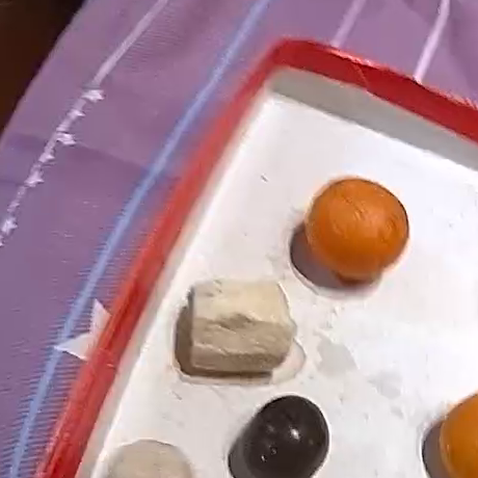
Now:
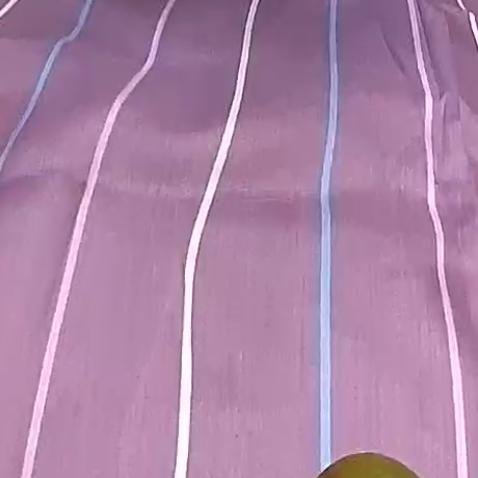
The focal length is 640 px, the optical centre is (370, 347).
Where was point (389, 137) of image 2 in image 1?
out of view
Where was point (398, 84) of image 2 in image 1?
out of view
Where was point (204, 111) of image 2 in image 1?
out of view
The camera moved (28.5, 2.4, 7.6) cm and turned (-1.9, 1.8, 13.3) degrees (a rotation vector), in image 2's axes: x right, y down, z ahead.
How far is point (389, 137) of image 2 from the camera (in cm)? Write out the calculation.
In image 1: out of view, so can't triangulate
Estimated depth ≈ 25.9 cm
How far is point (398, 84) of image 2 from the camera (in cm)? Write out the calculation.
In image 1: out of view, so can't triangulate
Estimated depth ≈ 28.0 cm
